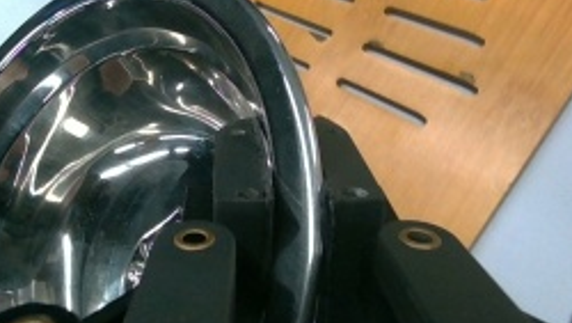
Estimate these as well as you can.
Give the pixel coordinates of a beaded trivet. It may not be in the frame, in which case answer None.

None

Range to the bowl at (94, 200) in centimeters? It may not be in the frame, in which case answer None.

The camera is separated from the bowl at (94, 200) by 15.5 cm.

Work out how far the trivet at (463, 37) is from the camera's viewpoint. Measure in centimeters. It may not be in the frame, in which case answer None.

Looking through the camera, the trivet at (463, 37) is about 16.0 cm away.

